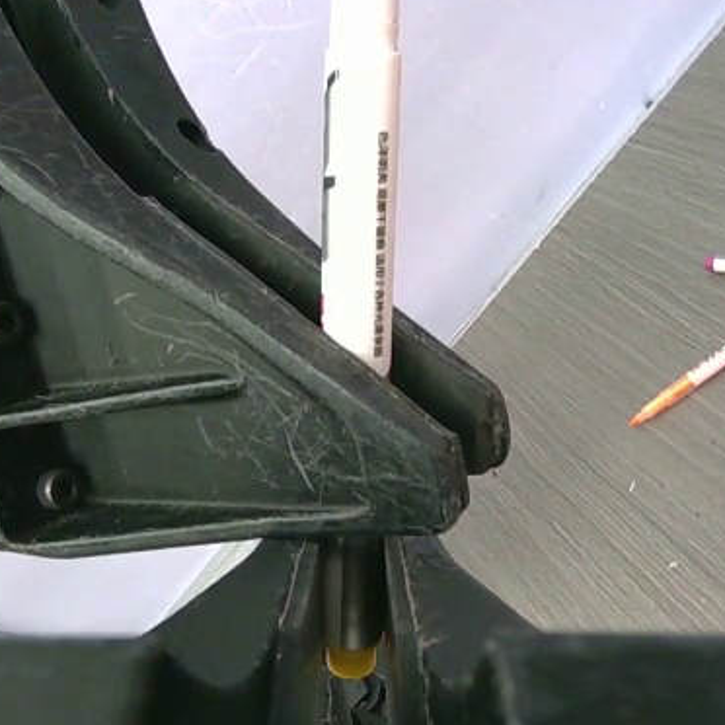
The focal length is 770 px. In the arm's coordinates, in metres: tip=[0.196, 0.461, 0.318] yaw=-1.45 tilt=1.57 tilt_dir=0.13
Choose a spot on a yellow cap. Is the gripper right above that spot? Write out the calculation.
Yellow cap: pixel (351, 665)
Where the gripper would land: (354, 513)
Offset right in the image ≈ 0.002 m
Offset up in the image ≈ -0.031 m
Image right, in the arm's axes = (cos(yaw), sin(yaw)) = (cos(-1.45), sin(-1.45)) = (0.121, -0.993)
Image up, in the arm's axes = (-sin(yaw), cos(yaw)) = (0.993, 0.121)
Move = offset right × image right + offset up × image up = 0.002 × (0.121, -0.993) + (-0.031) × (0.993, 0.121) = (-0.031, -0.006) m
Goal = tip + move = (0.196, 0.461) + (-0.031, -0.006) = (0.165, 0.455) m
Length of the move = √((-0.031)² + (-0.006)²) = 0.032 m
Lined up (within 0.02 m)? 0.032 ≥ 0.02, so no
